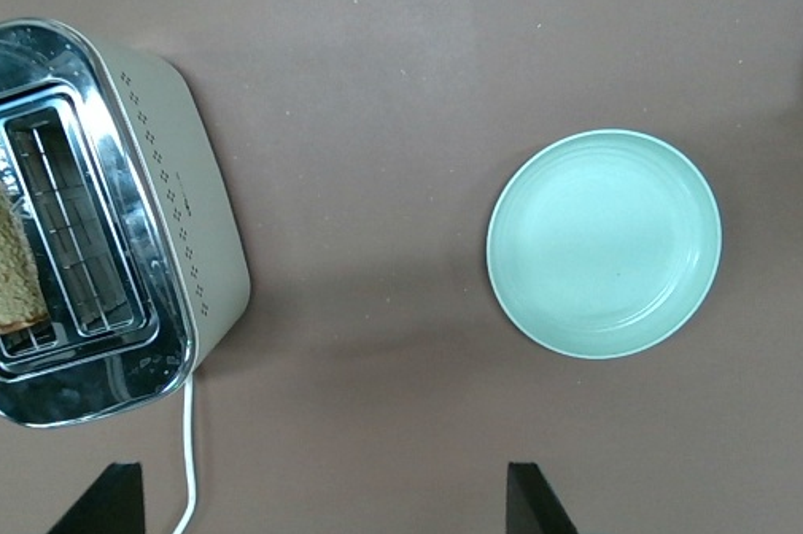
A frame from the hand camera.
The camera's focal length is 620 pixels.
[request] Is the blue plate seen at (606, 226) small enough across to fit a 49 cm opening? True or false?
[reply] True.
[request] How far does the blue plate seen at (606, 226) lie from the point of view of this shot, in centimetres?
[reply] Approximately 54.0 cm.
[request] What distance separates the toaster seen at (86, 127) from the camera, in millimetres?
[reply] Approximately 364 mm.
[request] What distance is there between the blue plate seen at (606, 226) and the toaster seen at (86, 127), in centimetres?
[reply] That's roughly 42.0 cm.
